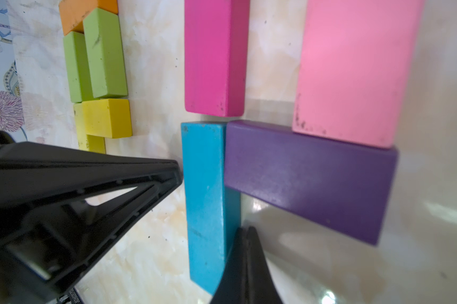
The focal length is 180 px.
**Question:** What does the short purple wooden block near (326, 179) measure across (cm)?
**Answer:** 2.8 centimetres

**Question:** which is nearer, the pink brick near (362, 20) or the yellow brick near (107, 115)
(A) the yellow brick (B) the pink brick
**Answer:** (B) the pink brick

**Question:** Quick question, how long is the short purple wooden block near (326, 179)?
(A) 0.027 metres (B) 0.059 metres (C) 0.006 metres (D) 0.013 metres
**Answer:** (B) 0.059 metres

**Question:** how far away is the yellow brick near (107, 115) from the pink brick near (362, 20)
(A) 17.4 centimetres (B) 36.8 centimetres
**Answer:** (A) 17.4 centimetres

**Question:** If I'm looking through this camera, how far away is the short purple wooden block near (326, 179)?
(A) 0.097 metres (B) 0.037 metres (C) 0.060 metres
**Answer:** (C) 0.060 metres

